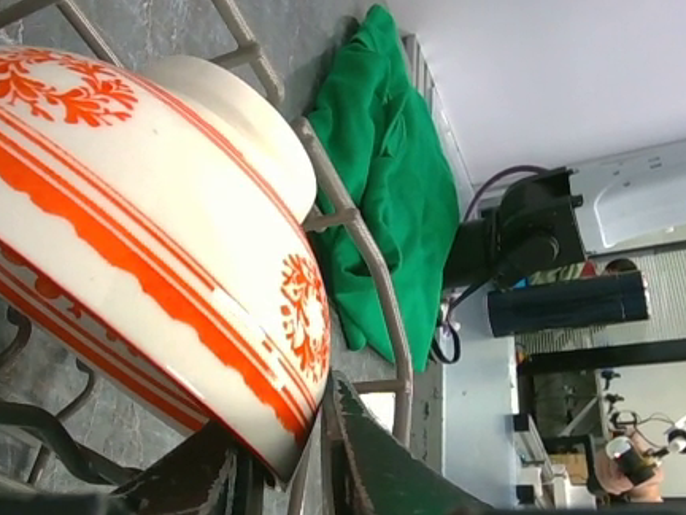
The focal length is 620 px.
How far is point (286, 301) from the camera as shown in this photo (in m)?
0.111

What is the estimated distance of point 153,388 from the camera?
0.169 m

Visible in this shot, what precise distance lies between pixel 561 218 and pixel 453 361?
0.631 ft

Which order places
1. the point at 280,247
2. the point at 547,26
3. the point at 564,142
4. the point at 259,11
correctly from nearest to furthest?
the point at 280,247, the point at 259,11, the point at 547,26, the point at 564,142

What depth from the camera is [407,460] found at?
0.090 m

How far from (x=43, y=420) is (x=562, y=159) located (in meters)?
0.894

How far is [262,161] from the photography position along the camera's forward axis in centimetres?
12.9

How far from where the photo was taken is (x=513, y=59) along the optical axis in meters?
0.805

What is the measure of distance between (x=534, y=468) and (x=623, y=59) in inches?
24.34

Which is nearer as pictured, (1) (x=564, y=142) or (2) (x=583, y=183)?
(2) (x=583, y=183)

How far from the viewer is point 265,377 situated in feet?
0.329

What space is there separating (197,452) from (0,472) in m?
0.110

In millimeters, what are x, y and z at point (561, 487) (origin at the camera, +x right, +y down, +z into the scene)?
(383, 404, 1091)

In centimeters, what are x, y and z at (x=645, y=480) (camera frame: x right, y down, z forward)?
(48.5, 35.9, 100.4)

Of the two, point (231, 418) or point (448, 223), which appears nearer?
point (231, 418)

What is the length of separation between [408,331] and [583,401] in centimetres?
427.1

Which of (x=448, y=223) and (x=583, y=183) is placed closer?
(x=583, y=183)

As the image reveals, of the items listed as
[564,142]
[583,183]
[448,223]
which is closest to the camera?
[583,183]

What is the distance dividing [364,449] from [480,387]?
2.362 ft

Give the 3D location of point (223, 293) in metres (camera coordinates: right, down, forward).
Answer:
(-0.019, 0.006, 0.097)

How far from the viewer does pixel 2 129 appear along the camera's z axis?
0.283 feet

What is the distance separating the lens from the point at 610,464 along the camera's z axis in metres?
1.046

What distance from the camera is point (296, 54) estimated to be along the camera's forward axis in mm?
424
